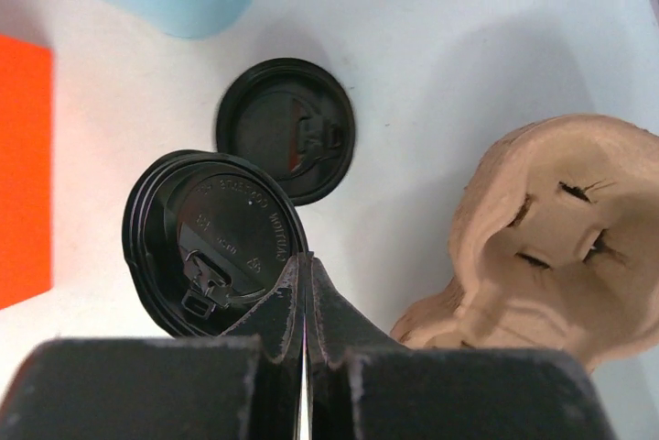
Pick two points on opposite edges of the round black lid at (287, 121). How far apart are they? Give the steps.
Actual size ≈ 9.1 cm
Edges: (232, 83), (348, 164)
Size in pixels = √((348 - 232)² + (164 - 83)²) = 141 px
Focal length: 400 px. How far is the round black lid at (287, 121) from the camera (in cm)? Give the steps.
Distance = focal length × actual size / size in pixels = 400 × 9.1 / 141 = 25.8 cm
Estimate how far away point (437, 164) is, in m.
0.266
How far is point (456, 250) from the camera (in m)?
0.203
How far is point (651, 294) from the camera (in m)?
0.184
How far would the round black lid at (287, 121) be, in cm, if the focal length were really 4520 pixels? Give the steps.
Distance = focal length × actual size / size in pixels = 4520 × 9.1 / 141 = 291.7 cm
